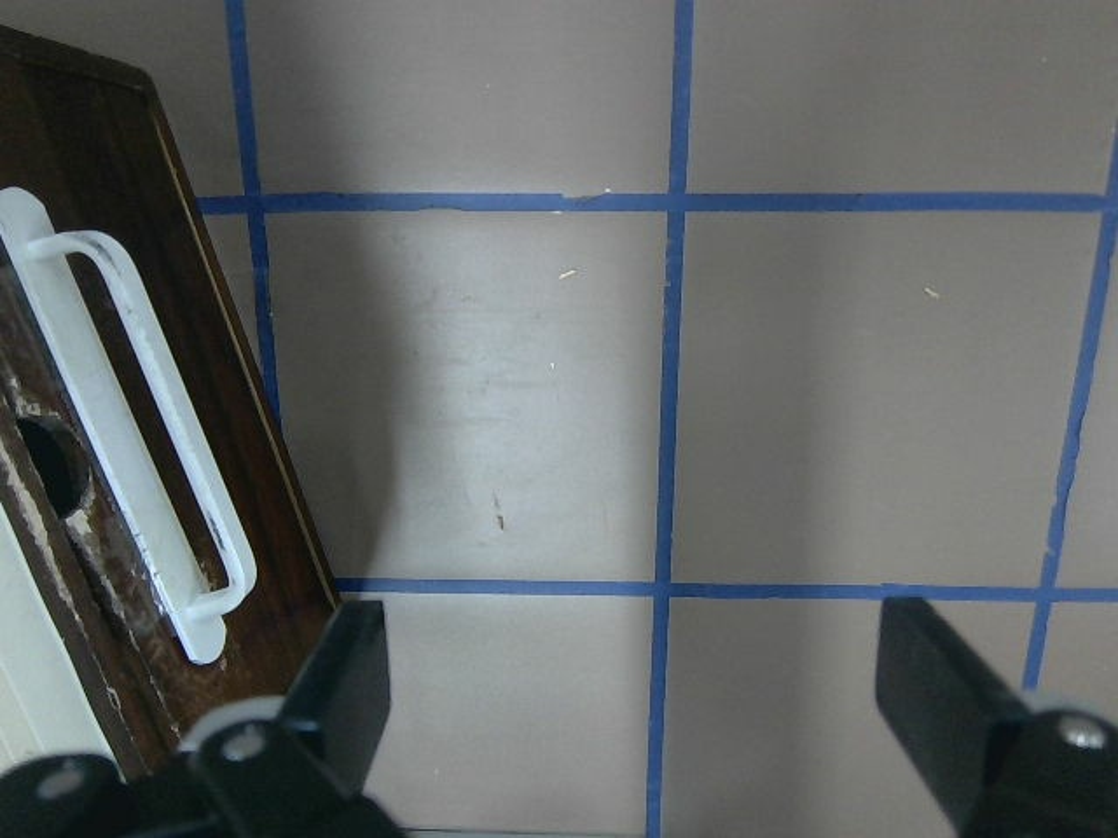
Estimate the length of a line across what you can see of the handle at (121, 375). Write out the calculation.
True size ≈ 16.4 cm
Edge pixels: (59, 233), (226, 614)
Apparent size = sqrt((226 - 59)^2 + (614 - 233)^2) = 416 px
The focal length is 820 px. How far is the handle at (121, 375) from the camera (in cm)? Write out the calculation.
Distance = focal length * true size / apparent size = 820 * 16.4 / 416 = 32.3 cm
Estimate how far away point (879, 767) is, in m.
0.544
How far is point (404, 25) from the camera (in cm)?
43.1
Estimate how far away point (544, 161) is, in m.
0.447
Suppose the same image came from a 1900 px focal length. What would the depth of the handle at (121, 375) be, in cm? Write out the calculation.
Distance = focal length * true size / apparent size = 1900 * 16.4 / 416 = 74.9 cm
